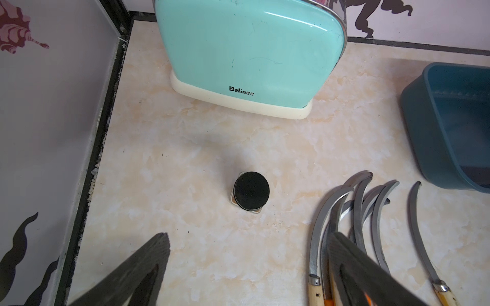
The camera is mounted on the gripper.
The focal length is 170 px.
If the picture loses rows of pixels from its top, does the black lid at pixel <250, 189> outlast the mint-green toaster at pixel <254, 53>? Format: JSON
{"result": "yes"}
Sweeping your gaze down the frame from its upper edge, which would you notice first, the black lid at pixel <250, 189> or the mint-green toaster at pixel <254, 53>? Format: JSON
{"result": "the mint-green toaster"}
